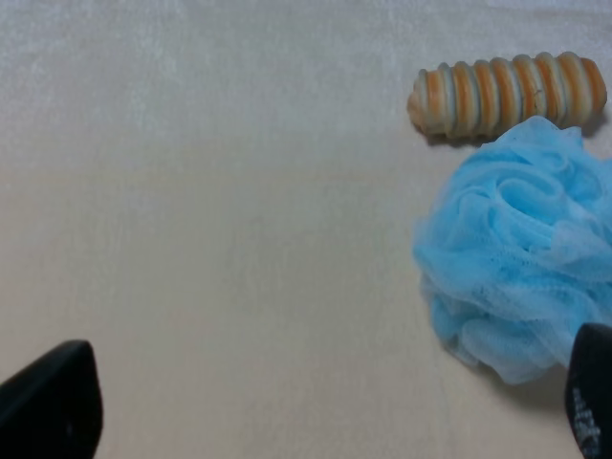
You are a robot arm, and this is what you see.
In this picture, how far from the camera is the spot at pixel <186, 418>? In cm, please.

32.8

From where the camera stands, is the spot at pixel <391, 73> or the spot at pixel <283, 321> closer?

spot at pixel <283, 321>

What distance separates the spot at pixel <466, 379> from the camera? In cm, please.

34.4

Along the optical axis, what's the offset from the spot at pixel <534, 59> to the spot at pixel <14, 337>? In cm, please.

-8.8

